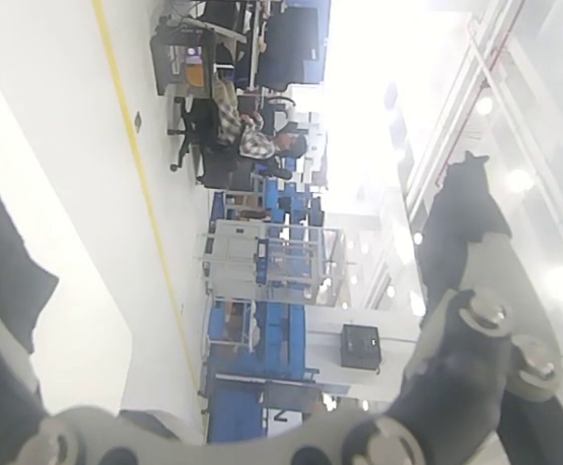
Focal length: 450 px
Camera distance of the spot at (321, 386)? Roughly is fine. 6.1 m
whats closer to the camera the spot at (5, 183) or the spot at (165, 383) the spot at (5, 183)
how far the spot at (5, 183) from the spot at (348, 301)
Roughly is fine. 6.6 m
Depth to the spot at (122, 66), please. Roughly is fine. 2.3 m
Based on this photo, what's the distance between the spot at (165, 383) and the spot at (549, 19)? Roughly is fine. 6.0 m
What's the z-distance of the spot at (265, 201) from the camera? Roughly is fine. 5.9 m
